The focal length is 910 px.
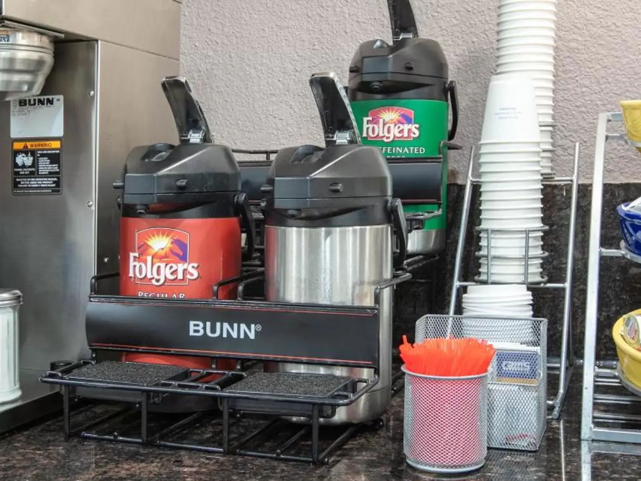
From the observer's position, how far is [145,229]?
1258 millimetres

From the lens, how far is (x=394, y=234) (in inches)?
51.3

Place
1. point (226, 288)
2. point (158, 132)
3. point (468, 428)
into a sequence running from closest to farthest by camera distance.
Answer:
point (468, 428), point (226, 288), point (158, 132)

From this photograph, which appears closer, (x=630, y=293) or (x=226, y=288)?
(x=226, y=288)

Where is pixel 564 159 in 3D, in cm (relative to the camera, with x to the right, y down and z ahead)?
(43, -14, 162)

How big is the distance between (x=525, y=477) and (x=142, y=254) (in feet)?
1.91

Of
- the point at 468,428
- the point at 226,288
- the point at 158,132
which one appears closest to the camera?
the point at 468,428

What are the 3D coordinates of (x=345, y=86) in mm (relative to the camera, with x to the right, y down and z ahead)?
(46, -298, 1756)

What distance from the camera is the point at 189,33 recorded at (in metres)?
1.84

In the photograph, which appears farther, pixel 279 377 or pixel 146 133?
pixel 146 133

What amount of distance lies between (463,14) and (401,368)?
684 millimetres

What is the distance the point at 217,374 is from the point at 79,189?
383 mm

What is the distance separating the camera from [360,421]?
1207 millimetres

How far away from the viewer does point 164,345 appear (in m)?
1.21

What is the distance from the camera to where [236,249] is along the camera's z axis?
132 cm

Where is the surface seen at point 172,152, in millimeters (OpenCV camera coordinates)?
(-207, -123, 1261)

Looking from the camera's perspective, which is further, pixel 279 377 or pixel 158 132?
pixel 158 132

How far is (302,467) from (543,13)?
0.83 meters

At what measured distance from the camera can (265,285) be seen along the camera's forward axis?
1.27 meters

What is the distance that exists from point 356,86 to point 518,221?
0.34 meters

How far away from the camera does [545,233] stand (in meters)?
1.57

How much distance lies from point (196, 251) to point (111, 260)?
228 millimetres

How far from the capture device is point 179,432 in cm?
122
